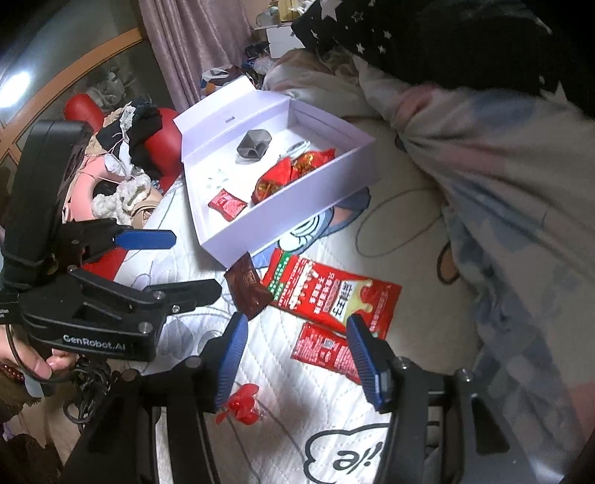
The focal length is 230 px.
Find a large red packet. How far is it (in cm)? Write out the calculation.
Pixel: (319, 293)
Edges: (319, 323), (336, 269)
Apparent span = √((336 − 319)² + (323 − 269)²) = 57 px
Actual span ≈ 5.3 cm
Distance = focal length × actual span ÷ apparent span = 230 × 5.3 ÷ 57 = 21.4 cm
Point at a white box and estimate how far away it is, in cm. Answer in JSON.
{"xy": [214, 126], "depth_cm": 37.3}
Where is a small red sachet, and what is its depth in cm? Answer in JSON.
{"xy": [319, 347], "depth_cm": 19.1}
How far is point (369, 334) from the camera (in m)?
0.100
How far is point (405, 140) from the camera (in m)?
0.268
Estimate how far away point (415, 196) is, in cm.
24.4
